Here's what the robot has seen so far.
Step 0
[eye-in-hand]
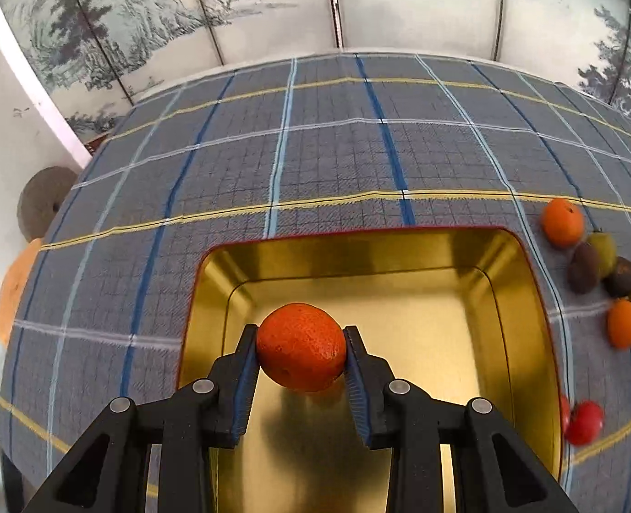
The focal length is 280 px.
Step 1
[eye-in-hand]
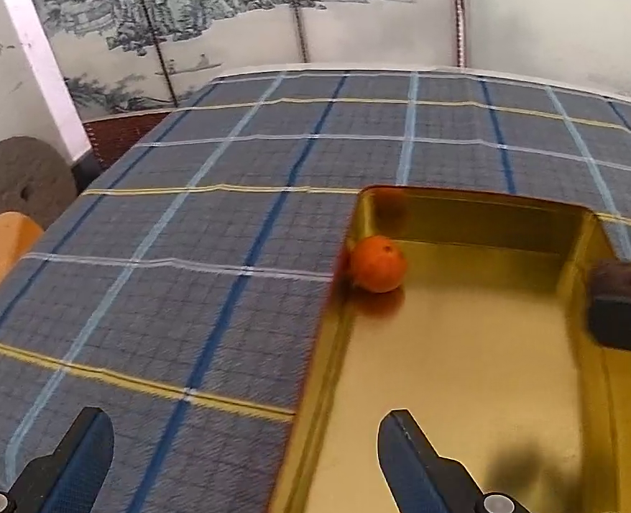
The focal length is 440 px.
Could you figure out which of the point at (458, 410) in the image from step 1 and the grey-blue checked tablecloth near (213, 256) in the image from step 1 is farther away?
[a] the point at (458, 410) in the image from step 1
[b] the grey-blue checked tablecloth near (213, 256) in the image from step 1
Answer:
b
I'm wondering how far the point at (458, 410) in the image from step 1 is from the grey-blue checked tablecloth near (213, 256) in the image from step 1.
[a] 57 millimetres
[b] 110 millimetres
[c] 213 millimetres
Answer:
c
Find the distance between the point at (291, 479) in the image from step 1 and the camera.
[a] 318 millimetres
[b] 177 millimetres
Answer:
b
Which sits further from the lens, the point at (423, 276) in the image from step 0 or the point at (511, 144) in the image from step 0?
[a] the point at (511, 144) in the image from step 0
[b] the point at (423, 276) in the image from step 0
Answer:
a
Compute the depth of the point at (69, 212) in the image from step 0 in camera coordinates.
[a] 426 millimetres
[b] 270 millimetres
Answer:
b
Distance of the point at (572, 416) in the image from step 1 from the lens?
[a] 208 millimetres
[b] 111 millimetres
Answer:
a
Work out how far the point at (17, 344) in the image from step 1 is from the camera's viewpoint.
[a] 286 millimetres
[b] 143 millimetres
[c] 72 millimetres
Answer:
a
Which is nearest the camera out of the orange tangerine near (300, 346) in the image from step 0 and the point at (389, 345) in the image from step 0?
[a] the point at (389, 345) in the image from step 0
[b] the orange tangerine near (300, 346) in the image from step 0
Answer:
b
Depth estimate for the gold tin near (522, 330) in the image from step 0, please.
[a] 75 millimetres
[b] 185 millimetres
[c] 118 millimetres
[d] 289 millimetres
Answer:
c
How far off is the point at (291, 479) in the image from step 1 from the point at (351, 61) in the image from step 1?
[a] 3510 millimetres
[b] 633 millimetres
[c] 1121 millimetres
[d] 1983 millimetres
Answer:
c
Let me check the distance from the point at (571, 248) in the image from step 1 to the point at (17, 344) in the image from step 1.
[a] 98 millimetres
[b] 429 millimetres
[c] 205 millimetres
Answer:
b
